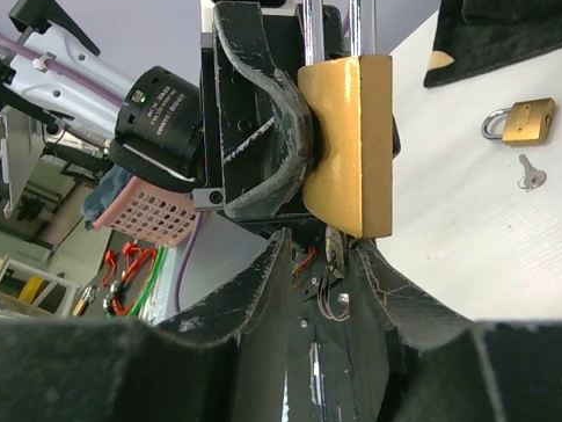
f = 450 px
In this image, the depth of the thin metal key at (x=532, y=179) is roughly 42.3 cm.
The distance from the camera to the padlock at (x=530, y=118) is 44.0 cm.
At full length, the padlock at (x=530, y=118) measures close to 7.5 cm.
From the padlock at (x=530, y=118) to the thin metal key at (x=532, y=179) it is 6.2 cm.
